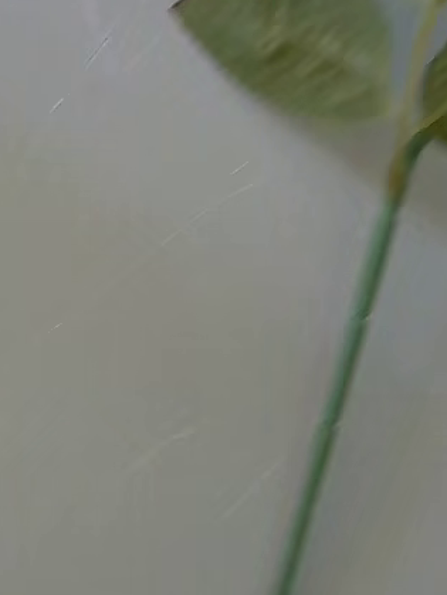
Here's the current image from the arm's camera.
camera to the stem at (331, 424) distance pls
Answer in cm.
17.8 cm
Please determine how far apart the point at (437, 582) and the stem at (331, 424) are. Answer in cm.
8.2 cm
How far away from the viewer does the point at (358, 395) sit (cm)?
17.6 cm
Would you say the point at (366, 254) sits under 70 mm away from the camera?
No
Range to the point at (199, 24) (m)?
0.139 m
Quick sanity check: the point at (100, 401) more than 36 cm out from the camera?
No
